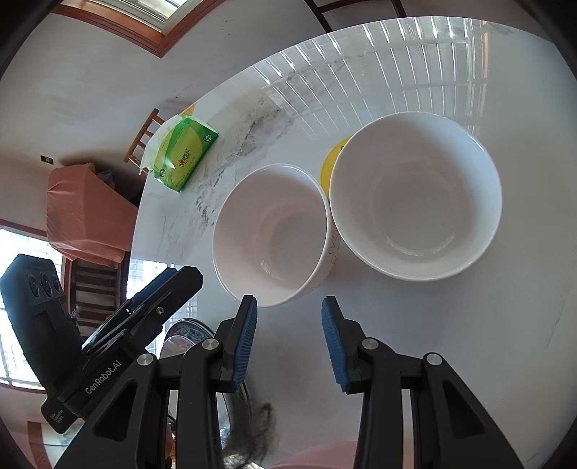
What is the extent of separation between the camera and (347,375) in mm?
66

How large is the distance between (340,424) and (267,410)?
3.28 inches

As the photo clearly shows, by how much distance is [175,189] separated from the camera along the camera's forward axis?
36.0 centimetres

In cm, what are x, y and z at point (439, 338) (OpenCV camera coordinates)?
(11.8, 7.2, 13.1)

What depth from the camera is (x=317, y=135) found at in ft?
0.74

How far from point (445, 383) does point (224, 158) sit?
0.35 metres

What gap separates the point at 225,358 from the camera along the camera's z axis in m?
0.07

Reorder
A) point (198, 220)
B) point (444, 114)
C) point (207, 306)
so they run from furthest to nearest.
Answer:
point (198, 220) > point (207, 306) > point (444, 114)

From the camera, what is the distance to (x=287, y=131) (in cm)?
25.3

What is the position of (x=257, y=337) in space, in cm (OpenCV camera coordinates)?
(-3.1, 9.7, 22.1)

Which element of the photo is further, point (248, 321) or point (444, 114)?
point (444, 114)

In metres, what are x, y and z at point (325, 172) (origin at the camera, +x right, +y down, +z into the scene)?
(0.038, -0.073, 0.213)

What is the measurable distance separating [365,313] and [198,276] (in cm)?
13.1

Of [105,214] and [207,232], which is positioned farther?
[105,214]

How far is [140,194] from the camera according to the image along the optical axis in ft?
6.86

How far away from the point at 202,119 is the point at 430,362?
1.705 feet

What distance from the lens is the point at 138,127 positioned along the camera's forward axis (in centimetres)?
112.5

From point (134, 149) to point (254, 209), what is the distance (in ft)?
5.03

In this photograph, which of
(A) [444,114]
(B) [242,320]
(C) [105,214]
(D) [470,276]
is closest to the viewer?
(B) [242,320]

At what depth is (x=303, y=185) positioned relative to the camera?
17.2cm

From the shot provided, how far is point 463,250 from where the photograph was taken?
106mm

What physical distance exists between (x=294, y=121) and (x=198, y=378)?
281 mm

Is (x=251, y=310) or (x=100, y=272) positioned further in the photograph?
(x=100, y=272)
